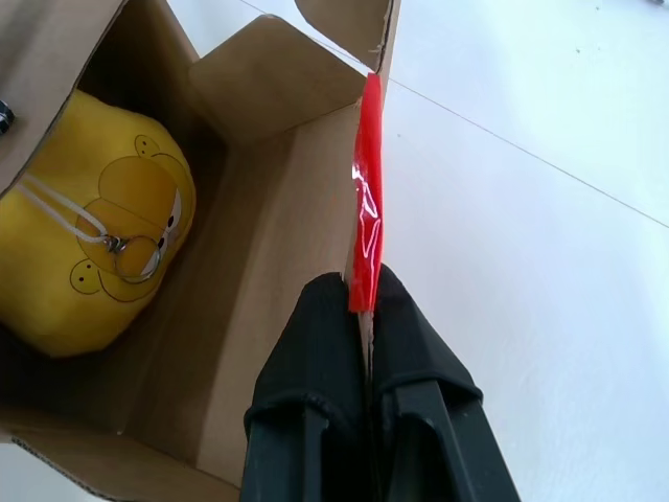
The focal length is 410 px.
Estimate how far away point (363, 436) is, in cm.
6.0
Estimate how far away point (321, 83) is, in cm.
17.4
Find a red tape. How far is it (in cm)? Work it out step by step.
Location: (367, 209)
Opposite edges: (365, 313), (371, 72)
Size in pixels = √((371 - 365)² + (313 - 72)²) = 241 px
Physical size ≈ 4.4 cm
Distance from the camera = focal length × physical size / size in pixels = 410 × 4.4 / 241 = 7.5 cm
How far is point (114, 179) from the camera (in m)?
0.15
